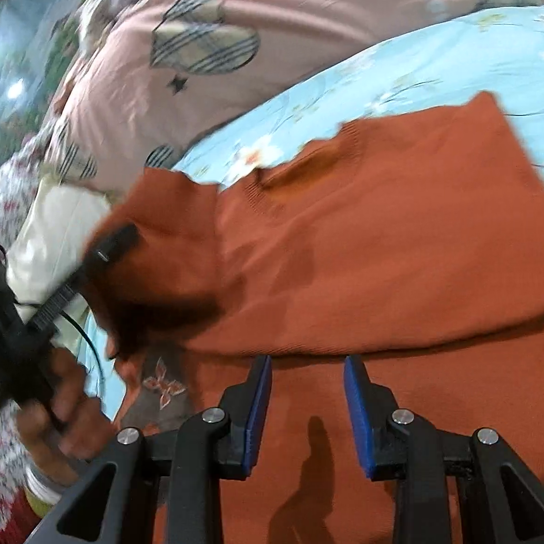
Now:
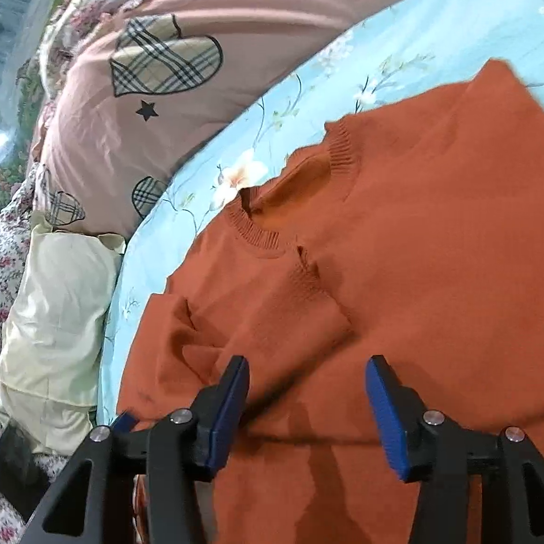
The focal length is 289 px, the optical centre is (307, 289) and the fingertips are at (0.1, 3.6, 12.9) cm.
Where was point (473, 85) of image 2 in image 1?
[463, 109]
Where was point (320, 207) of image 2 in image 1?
[322, 189]
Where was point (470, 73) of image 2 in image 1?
[466, 99]
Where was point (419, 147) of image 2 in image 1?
[412, 152]
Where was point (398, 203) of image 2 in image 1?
[387, 190]
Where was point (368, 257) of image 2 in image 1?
[356, 232]
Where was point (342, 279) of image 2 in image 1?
[331, 247]
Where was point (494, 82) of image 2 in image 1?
[480, 109]
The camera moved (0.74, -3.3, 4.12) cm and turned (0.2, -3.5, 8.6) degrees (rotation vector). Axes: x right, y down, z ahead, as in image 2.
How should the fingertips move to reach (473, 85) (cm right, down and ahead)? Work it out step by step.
In image 1: (463, 109)
Lens distortion: too large to triangulate
Depth ≈ 13.9 cm
Right of the camera ≈ 11.7 cm
Down from the camera ≈ -14.3 cm
Offset = (right, down, depth) − fingertips = (11.7, -14.3, 13.9) − (0.1, 3.6, 12.9) = (11.6, -17.9, 1.0) cm
Between the fingers? no
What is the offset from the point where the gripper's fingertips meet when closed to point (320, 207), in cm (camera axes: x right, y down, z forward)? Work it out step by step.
In image 1: (322, 189)
Lens distortion: too large to triangulate
Depth ≈ 23.2 cm
Right of the camera ≈ 1.1 cm
Down from the camera ≈ -6.8 cm
Offset = (right, down, depth) − fingertips = (1.1, -6.8, 23.2) − (0.1, 3.6, 12.9) = (1.0, -10.4, 10.3) cm
Between the fingers? no
